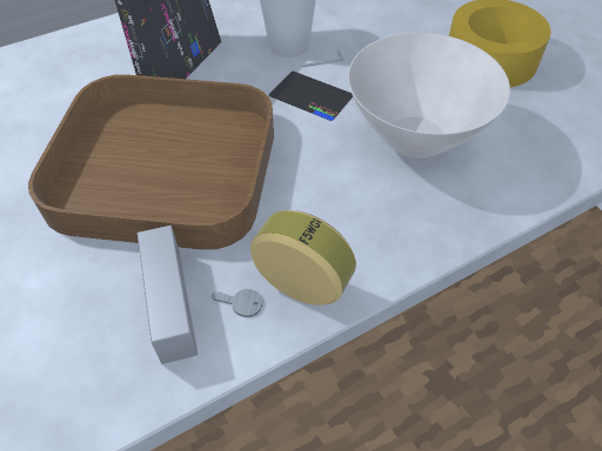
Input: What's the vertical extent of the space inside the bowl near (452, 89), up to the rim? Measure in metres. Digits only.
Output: 0.076
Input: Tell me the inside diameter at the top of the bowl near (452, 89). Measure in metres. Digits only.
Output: 0.153
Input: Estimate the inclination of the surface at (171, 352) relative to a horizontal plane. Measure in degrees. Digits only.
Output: 90
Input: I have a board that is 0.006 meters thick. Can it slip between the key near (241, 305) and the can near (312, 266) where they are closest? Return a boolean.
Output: true
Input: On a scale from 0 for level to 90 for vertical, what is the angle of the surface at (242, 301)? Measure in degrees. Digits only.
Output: 0
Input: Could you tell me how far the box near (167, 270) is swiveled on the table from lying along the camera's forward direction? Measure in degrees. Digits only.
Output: 15
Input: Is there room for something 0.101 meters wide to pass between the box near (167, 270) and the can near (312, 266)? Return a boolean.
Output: false
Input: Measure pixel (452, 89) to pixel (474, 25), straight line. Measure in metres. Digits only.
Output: 0.148
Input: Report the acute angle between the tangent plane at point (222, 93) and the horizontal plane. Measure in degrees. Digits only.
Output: 90
